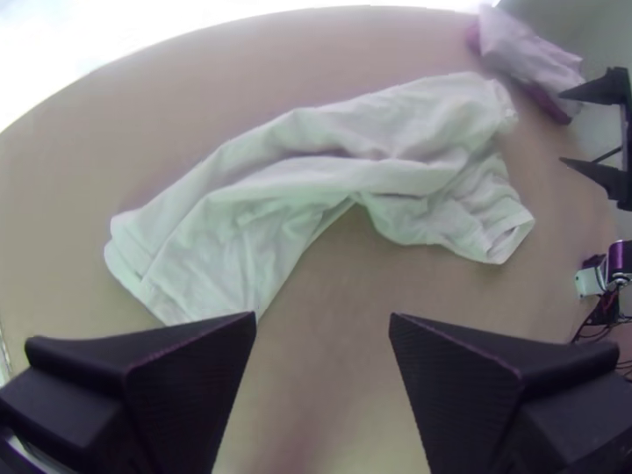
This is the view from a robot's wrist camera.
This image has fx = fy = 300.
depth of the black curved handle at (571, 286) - Not in frame
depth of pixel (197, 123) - 34.4 centimetres
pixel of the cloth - (342, 167)
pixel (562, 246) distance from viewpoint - 42.8 centimetres
